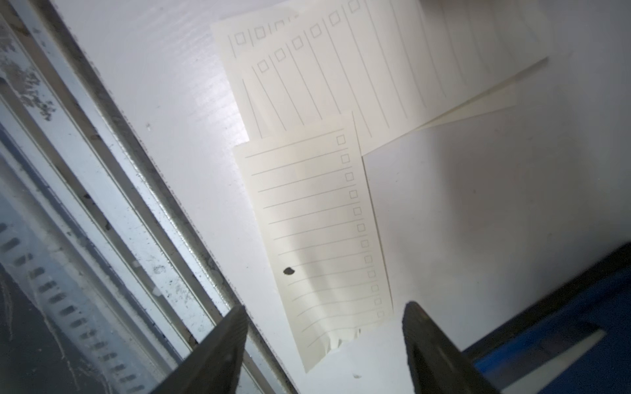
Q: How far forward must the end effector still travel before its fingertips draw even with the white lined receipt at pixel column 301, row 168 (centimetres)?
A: About 5.8 centimetres.
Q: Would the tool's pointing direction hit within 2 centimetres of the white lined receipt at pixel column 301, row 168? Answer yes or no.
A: no
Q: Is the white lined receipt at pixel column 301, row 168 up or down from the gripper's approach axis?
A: Up.
